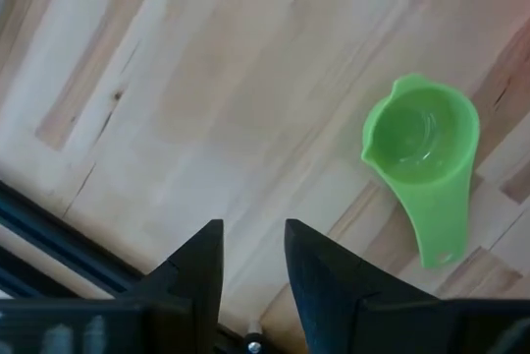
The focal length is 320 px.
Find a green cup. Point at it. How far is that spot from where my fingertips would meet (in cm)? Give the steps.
Where the fingertips would meet: pixel (258, 235), depth ≈ 11.0 cm
Green cup: pixel (423, 139), depth ≈ 22.3 cm
Forward = object depth − fingertip depth = 22.3 − 11.0 = 11.3 cm
Right of the fingertips ≈ 12.7 cm
Down from the fingertips ≈ -4.8 cm
Total distance = √(forward² + right² + down²) = √(11.3² + 12.7² + (-4.8)²) = 17.7 cm
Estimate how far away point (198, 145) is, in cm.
24.3
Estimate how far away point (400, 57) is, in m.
0.218
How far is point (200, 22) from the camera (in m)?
0.223
